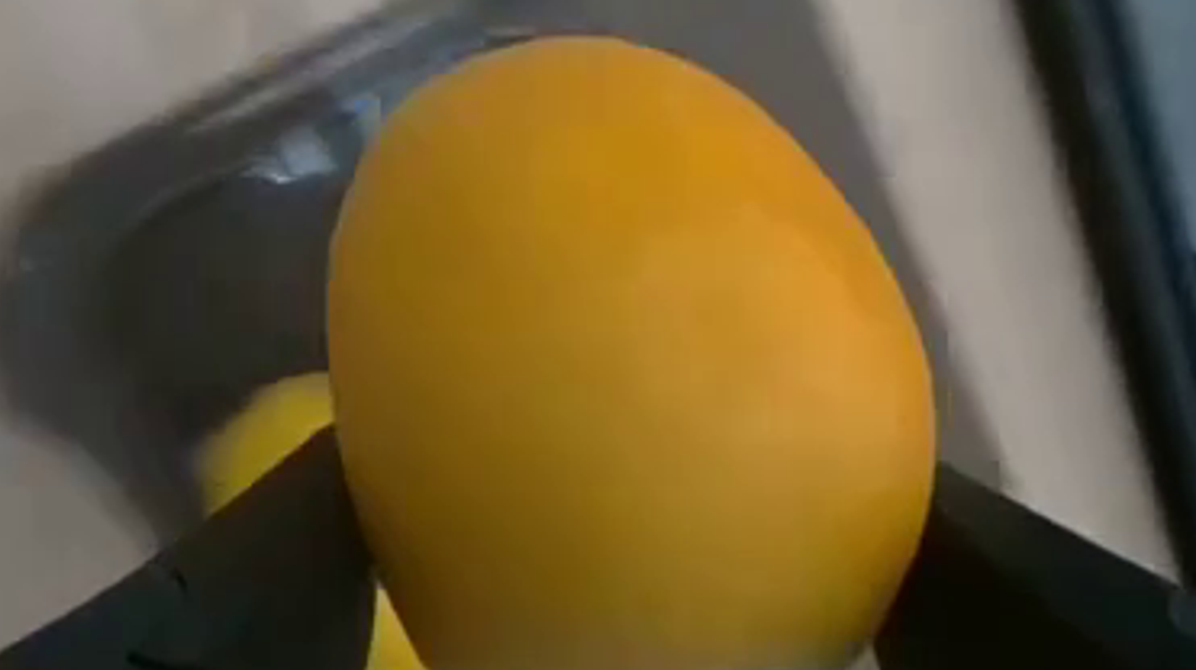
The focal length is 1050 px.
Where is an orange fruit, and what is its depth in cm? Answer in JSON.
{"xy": [633, 397], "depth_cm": 7.6}
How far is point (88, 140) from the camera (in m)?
0.213
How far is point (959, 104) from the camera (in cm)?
27.9
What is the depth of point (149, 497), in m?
0.223
